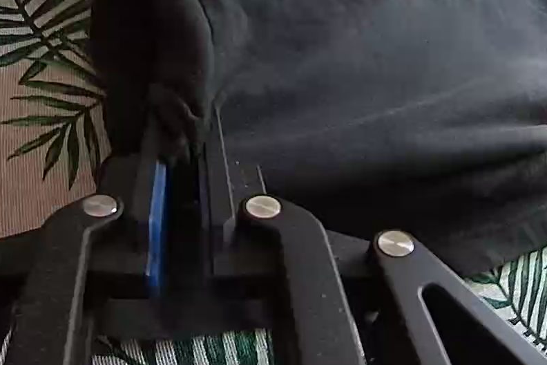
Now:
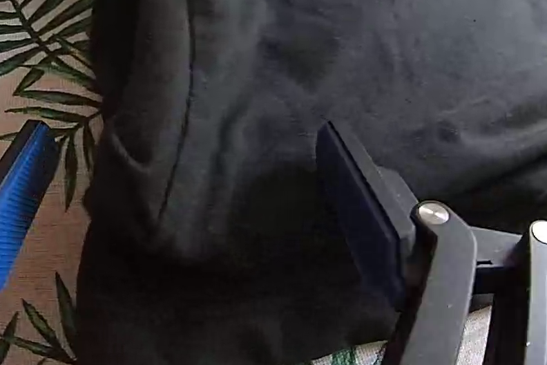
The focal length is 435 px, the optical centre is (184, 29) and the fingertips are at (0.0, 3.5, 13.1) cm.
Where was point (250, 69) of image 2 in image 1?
[234, 73]
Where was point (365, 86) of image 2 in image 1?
[327, 91]
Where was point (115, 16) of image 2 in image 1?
[119, 19]
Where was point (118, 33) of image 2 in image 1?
[125, 35]
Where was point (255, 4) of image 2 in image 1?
[240, 17]
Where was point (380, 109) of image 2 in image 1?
[340, 110]
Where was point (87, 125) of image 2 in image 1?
[87, 114]
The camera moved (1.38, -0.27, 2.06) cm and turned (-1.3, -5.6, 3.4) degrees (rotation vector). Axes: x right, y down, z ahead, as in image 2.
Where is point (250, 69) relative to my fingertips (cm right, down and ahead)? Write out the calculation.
In image 1: (234, 73)
Lens distortion: small
With the camera's turn undone = (234, 73) rotated by (1.3, 5.6, -3.4) degrees = (280, 59)
Disparity in x = 280 - 250 = 30 px
Pixels from centre = 280 - 184 = 96 px
Depth = (focal length * move right - pixels from centre * move ahead) / disparity = (435 * 1.38 - 96 * 2.06) / 30 = (600.3 - 197.76) / 30 = 402.54 / 30 = 13.4 cm
Right of the camera = (x - centre x) * depth / focal length = (250 - 184) * 13.4 / 435 = 2.0 cm
Down from the camera = (y - centre y) * depth / focal length = (69 - 29) * 13.4 / 435 = 1.2 cm
Offset = (right, down, depth) - fingertips = (2.0, 1.2, 13.4) - (0.0, 3.5, 13.1) = (2.0, -2.3, 0.3) cm
Between the fingers? no
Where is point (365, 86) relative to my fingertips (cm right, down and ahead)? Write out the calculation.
In image 1: (327, 91)
Lens distortion: too large to triangulate
Estimated depth ~ 14.6 cm
Right of the camera ~ 6.5 cm
Down from the camera ~ 2.0 cm
Offset = (right, down, depth) - fingertips = (6.5, 2.0, 14.6) - (0.0, 3.5, 13.1) = (6.5, -1.5, 1.5) cm
Between the fingers? no
